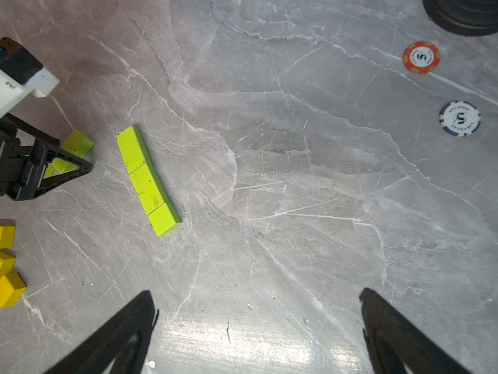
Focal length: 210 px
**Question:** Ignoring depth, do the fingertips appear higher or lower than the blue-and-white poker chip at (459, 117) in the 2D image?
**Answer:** lower

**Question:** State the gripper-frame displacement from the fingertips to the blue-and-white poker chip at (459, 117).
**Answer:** right 23.2 centimeters, up 4.3 centimeters, forward 18.7 centimeters

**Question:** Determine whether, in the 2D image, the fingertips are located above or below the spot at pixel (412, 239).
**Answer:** below

